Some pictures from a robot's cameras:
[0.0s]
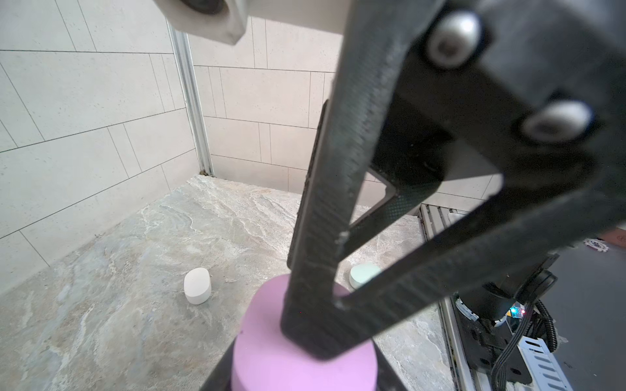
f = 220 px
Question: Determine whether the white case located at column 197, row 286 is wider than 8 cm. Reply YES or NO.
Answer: NO

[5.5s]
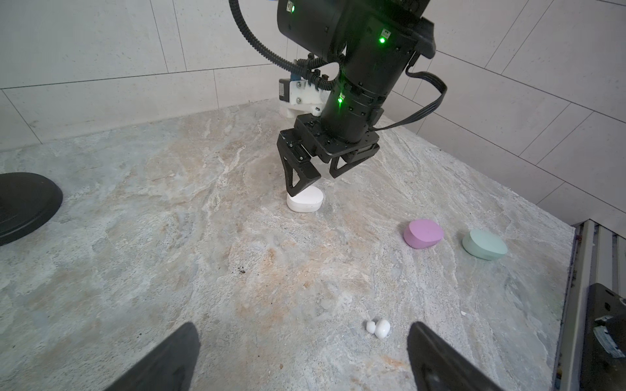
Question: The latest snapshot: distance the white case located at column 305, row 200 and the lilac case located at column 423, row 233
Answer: 19.1 cm or so.

